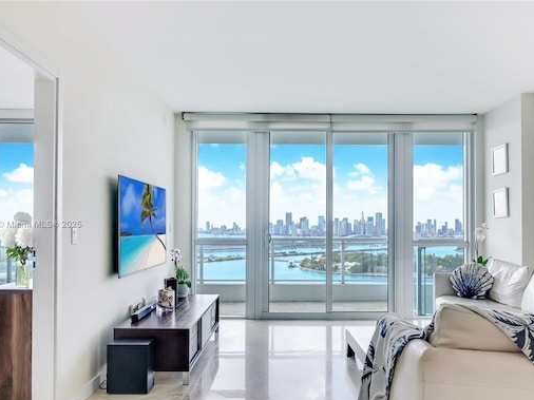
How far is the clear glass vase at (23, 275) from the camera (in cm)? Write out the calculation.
Endpoints: (29, 262), (29, 288)
Real span: about 16.8 cm
Span in the image = 288 - 262 = 26 px
Focal length: about 390 px
Depth = focal length * real span / span in the image = 390 * 16.8 / 26 = 252.0 cm
